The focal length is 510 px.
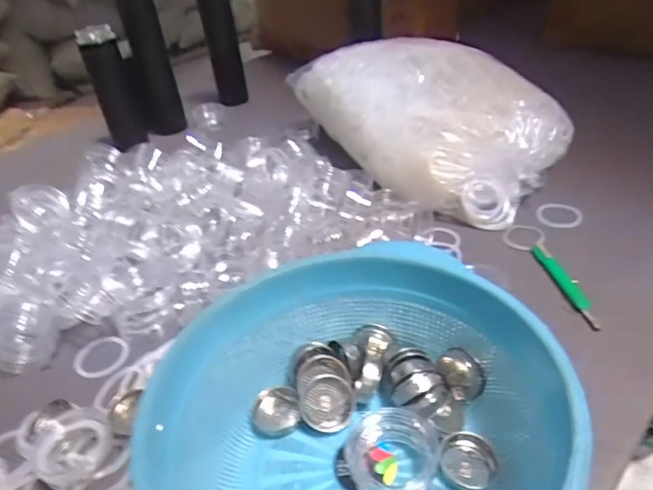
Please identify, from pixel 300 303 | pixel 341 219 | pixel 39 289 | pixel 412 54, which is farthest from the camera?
pixel 412 54

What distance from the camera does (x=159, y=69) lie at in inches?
39.95

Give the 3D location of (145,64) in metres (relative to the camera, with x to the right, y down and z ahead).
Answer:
(-0.358, -0.356, 1.005)

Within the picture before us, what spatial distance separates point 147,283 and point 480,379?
408mm

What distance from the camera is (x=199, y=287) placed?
0.596 meters

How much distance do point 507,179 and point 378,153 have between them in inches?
7.36

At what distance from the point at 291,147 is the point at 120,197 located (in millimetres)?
285

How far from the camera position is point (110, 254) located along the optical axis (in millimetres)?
637

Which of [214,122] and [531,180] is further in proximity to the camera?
[214,122]

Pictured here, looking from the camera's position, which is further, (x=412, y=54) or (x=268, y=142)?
(x=268, y=142)

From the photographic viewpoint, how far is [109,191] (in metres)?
0.803

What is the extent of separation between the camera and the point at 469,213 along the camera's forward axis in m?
0.720

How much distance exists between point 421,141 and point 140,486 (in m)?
0.581

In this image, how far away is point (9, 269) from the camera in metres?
0.635

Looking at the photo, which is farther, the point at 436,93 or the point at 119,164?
the point at 119,164

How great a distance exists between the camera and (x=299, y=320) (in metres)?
0.471

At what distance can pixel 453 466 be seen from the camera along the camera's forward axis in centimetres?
39.9

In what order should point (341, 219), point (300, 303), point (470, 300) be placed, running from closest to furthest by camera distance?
1. point (470, 300)
2. point (300, 303)
3. point (341, 219)

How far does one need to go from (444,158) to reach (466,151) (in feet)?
0.098

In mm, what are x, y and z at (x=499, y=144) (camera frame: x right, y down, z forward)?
(249, -144, 729)

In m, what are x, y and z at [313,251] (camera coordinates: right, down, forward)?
(-0.016, 0.008, 0.622)

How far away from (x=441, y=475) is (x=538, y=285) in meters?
0.292

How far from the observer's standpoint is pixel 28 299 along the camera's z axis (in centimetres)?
59.4
